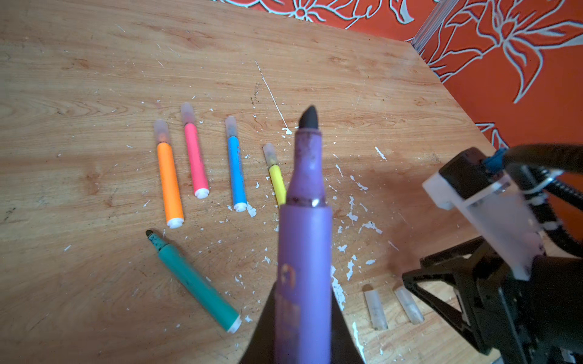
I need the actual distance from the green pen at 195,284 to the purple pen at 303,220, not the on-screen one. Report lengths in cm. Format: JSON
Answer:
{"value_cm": 18.7}
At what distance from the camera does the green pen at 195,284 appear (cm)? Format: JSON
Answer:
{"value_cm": 18.8}
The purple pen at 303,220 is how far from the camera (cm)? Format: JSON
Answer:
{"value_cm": 5.1}
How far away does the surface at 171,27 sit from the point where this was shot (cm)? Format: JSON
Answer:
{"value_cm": 37.3}
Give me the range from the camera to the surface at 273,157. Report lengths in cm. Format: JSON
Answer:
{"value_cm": 28.4}
